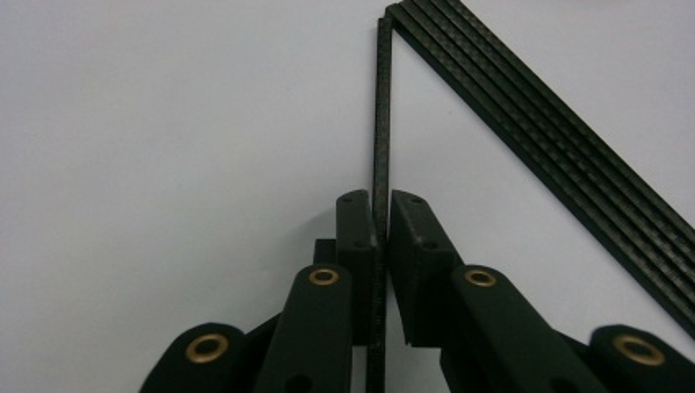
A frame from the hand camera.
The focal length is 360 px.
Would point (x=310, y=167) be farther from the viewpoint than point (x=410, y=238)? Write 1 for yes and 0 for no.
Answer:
1
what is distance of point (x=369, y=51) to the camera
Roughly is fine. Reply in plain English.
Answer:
Looks like 0.15 m.
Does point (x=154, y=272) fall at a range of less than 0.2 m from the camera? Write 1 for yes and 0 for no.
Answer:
1
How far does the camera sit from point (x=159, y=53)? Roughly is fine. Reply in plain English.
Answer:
About 0.15 m from the camera.
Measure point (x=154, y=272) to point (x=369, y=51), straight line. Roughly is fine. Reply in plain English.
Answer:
They're about 0.12 m apart.
